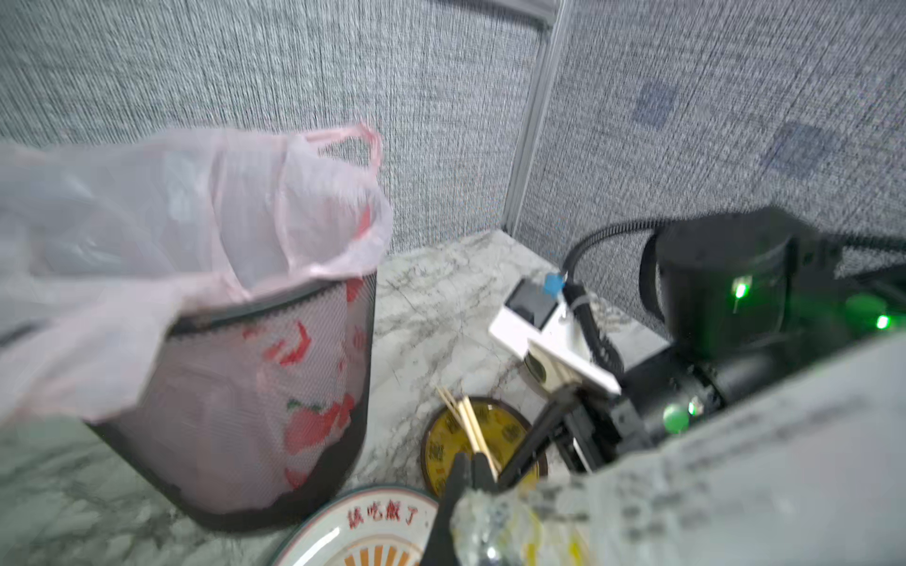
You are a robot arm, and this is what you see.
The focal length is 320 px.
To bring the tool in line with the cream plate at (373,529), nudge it left.
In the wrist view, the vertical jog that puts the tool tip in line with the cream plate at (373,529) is 24 cm down.
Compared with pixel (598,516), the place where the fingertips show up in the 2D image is higher.
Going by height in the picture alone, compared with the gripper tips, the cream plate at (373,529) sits lower.
